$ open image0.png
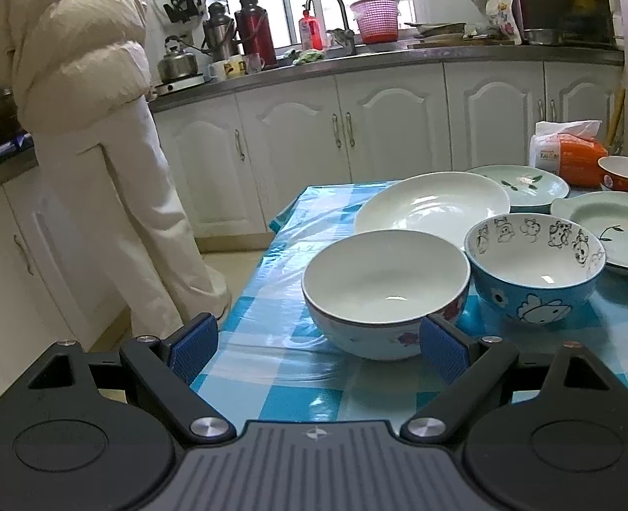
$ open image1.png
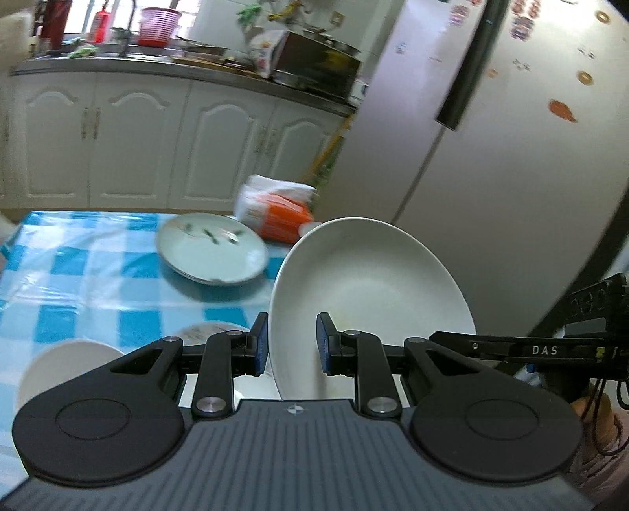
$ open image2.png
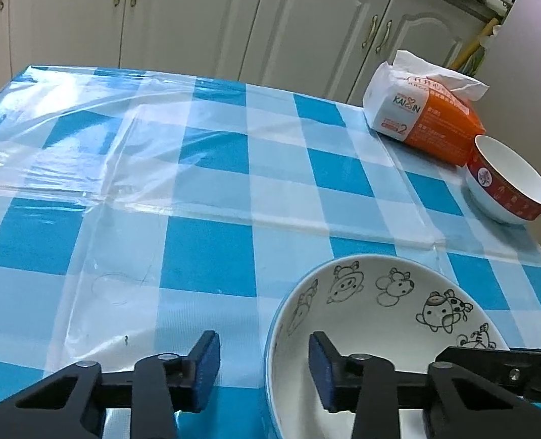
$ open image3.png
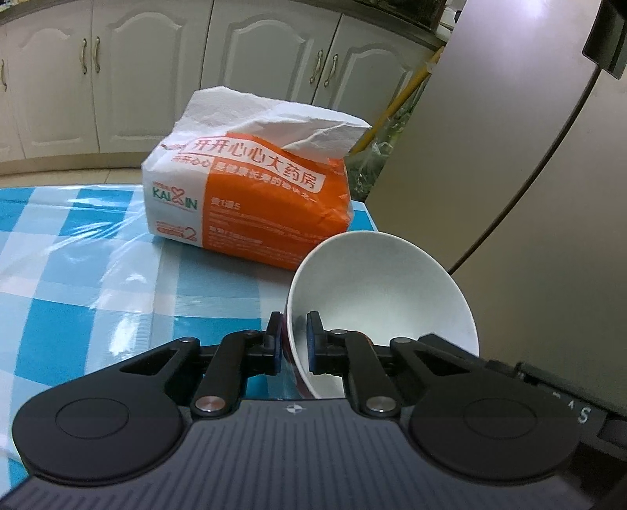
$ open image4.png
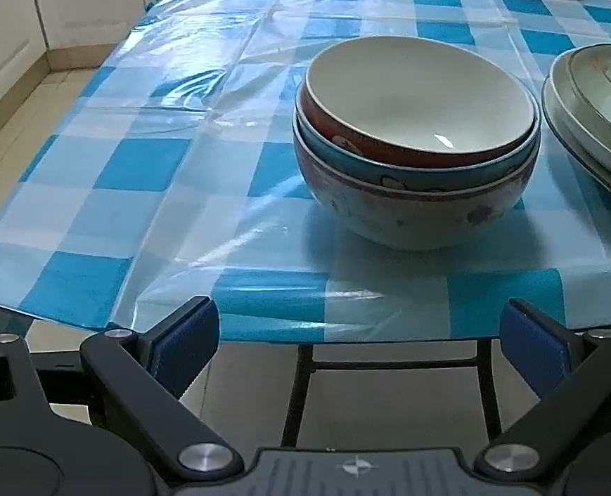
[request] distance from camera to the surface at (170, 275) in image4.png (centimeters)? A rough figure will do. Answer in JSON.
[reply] {"value_cm": 26}
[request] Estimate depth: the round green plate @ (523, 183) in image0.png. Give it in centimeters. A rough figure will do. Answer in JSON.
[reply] {"value_cm": 40}
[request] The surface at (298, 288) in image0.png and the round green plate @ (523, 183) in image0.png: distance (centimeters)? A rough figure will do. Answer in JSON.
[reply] {"value_cm": 30}
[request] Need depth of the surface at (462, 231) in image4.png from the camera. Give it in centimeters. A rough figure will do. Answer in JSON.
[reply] {"value_cm": 24}
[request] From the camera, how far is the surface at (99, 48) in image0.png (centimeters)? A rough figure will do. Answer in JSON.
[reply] {"value_cm": 61}
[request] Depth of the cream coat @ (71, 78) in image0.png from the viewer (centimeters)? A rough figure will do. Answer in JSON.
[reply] {"value_cm": 59}
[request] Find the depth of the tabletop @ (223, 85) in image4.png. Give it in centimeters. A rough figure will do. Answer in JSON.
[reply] {"value_cm": 40}
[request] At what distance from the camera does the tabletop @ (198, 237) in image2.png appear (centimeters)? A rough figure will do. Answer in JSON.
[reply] {"value_cm": 23}
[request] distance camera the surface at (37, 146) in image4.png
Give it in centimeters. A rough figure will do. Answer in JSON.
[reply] {"value_cm": 132}
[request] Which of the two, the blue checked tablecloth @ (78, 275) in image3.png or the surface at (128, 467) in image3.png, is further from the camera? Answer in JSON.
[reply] {"value": "blue checked tablecloth @ (78, 275) in image3.png"}
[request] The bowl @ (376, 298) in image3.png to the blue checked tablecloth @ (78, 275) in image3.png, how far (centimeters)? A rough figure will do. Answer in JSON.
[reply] {"value_cm": 20}
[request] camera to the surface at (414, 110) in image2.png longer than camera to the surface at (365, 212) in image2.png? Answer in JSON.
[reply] {"value": true}
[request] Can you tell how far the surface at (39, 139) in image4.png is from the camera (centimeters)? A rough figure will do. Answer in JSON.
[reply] {"value_cm": 134}
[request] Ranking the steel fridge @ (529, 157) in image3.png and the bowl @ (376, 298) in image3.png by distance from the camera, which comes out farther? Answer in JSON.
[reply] {"value": "steel fridge"}
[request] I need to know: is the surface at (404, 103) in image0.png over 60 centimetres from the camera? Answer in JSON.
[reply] {"value": true}
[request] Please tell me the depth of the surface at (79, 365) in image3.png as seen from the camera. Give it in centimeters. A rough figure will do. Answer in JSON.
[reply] {"value_cm": 12}
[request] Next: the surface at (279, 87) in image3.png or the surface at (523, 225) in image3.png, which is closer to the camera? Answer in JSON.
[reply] {"value": "surface at (523, 225) in image3.png"}
